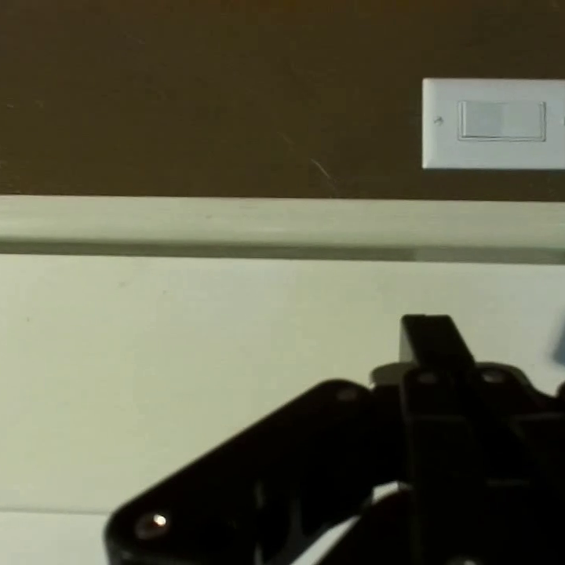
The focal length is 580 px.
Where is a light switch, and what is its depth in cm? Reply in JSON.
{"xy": [502, 123], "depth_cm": 45.7}
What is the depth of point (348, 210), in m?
0.43
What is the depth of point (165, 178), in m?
0.46
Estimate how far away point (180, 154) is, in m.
0.46
